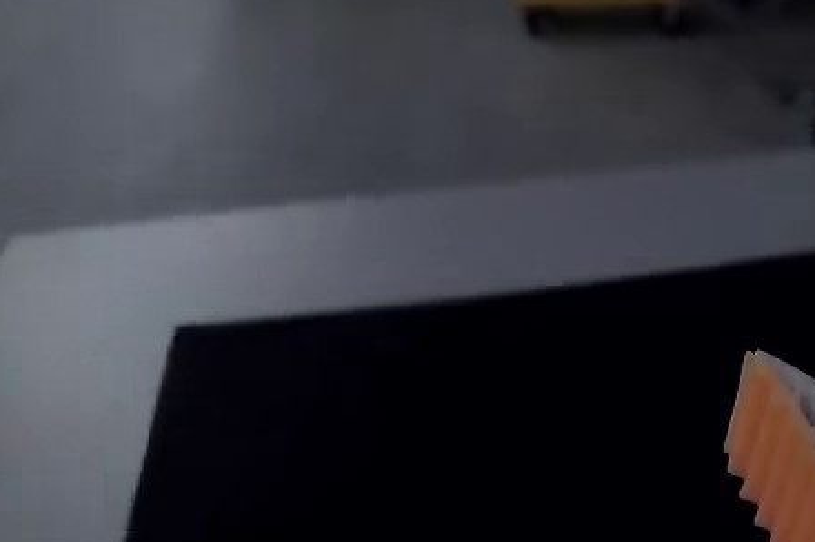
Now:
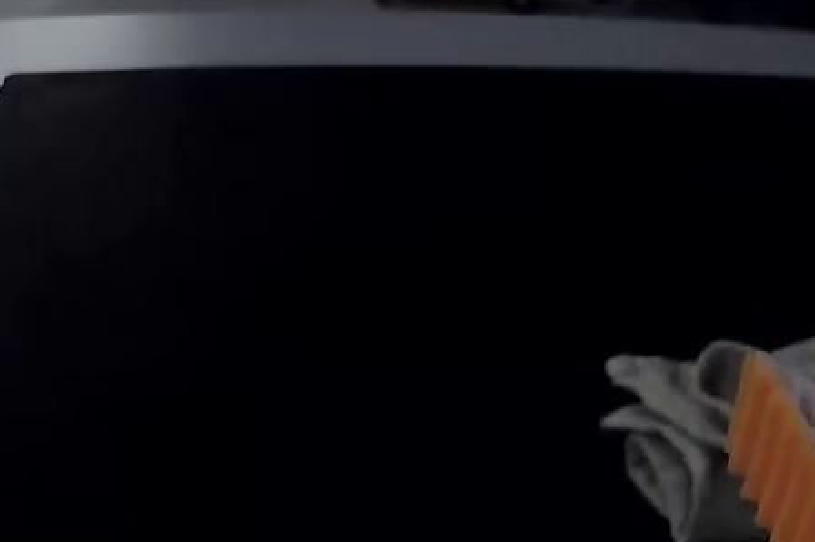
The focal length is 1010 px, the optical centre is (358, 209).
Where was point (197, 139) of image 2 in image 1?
[373, 416]
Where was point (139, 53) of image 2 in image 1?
[301, 272]
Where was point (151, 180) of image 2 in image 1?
[334, 483]
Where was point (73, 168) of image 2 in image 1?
[255, 466]
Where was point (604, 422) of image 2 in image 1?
out of view
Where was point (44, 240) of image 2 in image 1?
out of view
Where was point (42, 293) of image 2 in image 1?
out of view
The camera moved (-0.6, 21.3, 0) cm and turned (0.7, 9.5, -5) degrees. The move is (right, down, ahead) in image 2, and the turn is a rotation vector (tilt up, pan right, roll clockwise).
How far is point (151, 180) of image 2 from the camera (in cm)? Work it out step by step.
Match in image 1: (334, 483)
Lens distortion: too large to triangulate
Estimated depth ≈ 66.8 cm
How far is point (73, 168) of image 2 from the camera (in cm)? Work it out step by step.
Match in image 1: (255, 466)
Lens distortion: too large to triangulate
Estimated depth ≈ 68.3 cm
